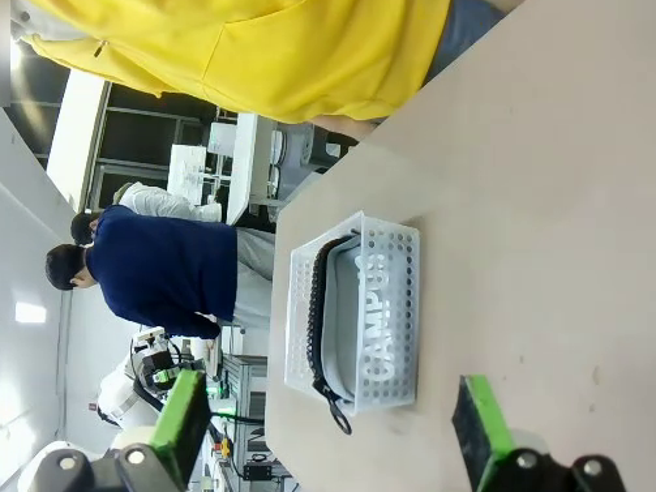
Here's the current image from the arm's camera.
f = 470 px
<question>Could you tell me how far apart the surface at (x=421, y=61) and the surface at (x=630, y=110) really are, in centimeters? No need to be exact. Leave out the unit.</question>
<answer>40</answer>
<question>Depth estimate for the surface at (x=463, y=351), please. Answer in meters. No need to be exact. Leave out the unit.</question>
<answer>0.42</answer>
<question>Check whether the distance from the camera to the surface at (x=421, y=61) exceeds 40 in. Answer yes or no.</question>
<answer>no</answer>
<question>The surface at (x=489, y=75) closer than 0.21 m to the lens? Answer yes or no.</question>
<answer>no</answer>
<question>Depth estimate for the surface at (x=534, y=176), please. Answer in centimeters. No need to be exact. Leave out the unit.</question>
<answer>35</answer>
